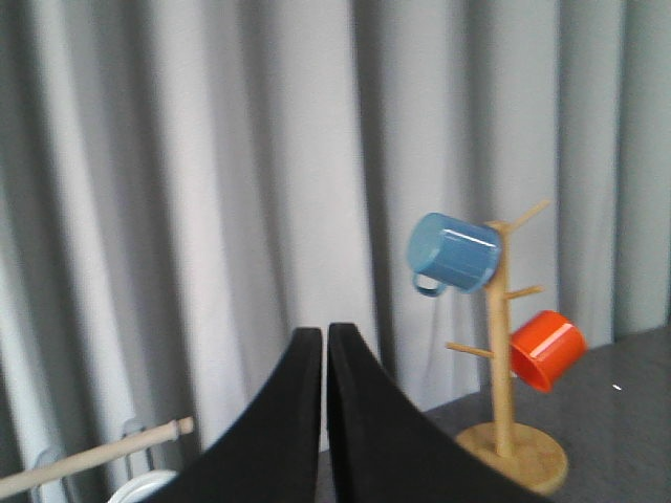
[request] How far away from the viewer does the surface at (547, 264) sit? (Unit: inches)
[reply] 29.0 in
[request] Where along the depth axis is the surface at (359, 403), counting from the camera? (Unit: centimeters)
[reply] 8.0 cm
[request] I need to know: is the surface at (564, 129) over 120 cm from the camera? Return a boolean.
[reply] false
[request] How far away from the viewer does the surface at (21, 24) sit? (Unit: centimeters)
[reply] 51.8 cm
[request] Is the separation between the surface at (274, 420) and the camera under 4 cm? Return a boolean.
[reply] false
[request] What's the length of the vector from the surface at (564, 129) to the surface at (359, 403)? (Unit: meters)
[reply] 0.764 m
